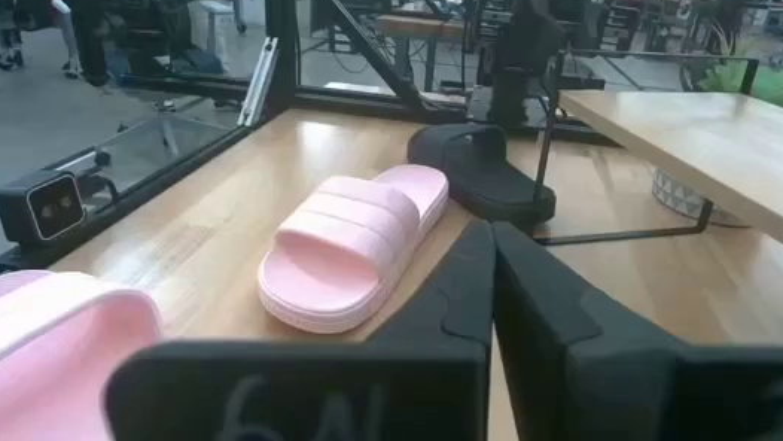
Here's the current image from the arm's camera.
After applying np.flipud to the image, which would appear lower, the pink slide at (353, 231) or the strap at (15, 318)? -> the pink slide
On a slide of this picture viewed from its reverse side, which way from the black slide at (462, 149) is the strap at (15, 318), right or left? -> right
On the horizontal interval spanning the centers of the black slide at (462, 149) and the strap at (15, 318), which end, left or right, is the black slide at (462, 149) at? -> right
